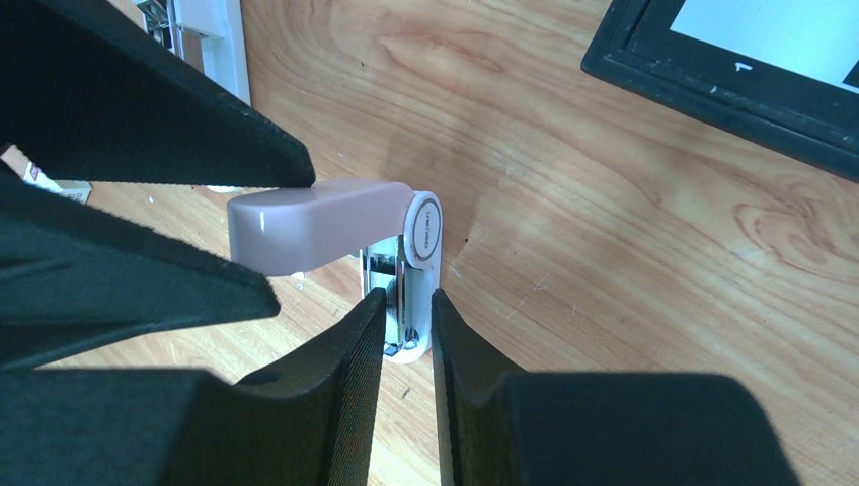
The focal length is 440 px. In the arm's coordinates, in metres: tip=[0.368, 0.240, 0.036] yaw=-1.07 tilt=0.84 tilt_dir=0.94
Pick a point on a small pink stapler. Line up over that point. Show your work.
Small pink stapler: at (296, 227)
Going straight down, the gripper lands at: (408, 297)
Gap right in the image: about 0.002 m
Gap up in the image: about 0.029 m
Image right, in the arm's axes = (cos(yaw), sin(yaw)) = (cos(-1.07), sin(-1.07)) = (0.480, -0.877)
Image up, in the arm's axes = (-sin(yaw), cos(yaw)) = (0.877, 0.480)
Move = gap right * image right + gap up * image up = 0.002 * (0.480, -0.877) + 0.029 * (0.877, 0.480) = (0.026, 0.012) m
New position = tip + move = (0.368, 0.240) + (0.026, 0.012) = (0.394, 0.252) m
Distance to move = sqrt(0.026^2 + 0.012^2) = 0.029 m
Lined up before the move (within 0.02 m)? 0.029 >= 0.02, so no
